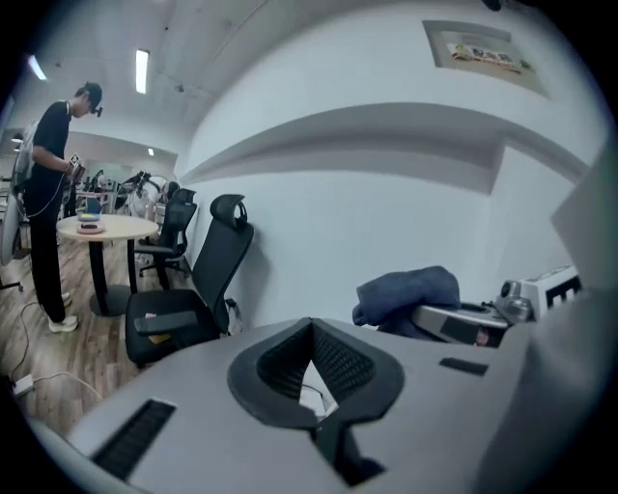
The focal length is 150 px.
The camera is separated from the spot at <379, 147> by 46 cm.
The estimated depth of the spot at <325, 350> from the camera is 8 cm.
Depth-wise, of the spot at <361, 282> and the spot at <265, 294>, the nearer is the spot at <361, 282>.
